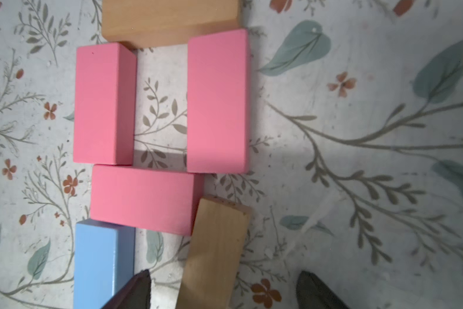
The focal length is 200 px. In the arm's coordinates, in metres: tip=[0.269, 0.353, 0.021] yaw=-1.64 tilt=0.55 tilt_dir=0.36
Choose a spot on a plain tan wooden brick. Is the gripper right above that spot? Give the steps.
Plain tan wooden brick: pixel (222, 217)
Going straight down, the gripper lands at: (227, 284)
Offset right in the picture ≈ -0.001 m
Offset up in the picture ≈ 0.031 m
Picture right, in the arm's axes = (cos(yaw), sin(yaw)) = (cos(-1.64), sin(-1.64)) = (-0.069, -0.998)
Picture up, in the arm's axes = (-sin(yaw), cos(yaw)) = (0.998, -0.069)
Move = offset right × picture right + offset up × picture up = -0.001 × (-0.069, -0.998) + 0.031 × (0.998, -0.069) = (0.031, -0.001) m
Goal = tip + move = (0.269, 0.353) + (0.031, -0.001) = (0.300, 0.352) m
Distance to move = √(0.031² + (-0.001)²) = 0.031 m
Lined up (within 0.02 m)? 0.031 ≥ 0.02, so no
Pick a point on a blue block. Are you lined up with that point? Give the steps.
Blue block: pixel (104, 258)
Going straight down, the gripper lands at: (227, 284)
Offset right in the picture ≈ -0.068 m
Offset up in the picture ≈ 0.006 m
Picture right, in the arm's axes = (cos(yaw), sin(yaw)) = (cos(-1.64), sin(-1.64)) = (-0.069, -0.998)
Picture up, in the arm's axes = (-sin(yaw), cos(yaw)) = (0.998, -0.069)
Move = offset right × picture right + offset up × picture up = -0.068 × (-0.069, -0.998) + 0.006 × (0.998, -0.069) = (0.011, 0.067) m
Goal = tip + move = (0.269, 0.353) + (0.011, 0.067) = (0.280, 0.420) m
Distance to move = √(0.011² + 0.067²) = 0.068 m
Lined up (within 0.02 m)? 0.068 ≥ 0.02, so no
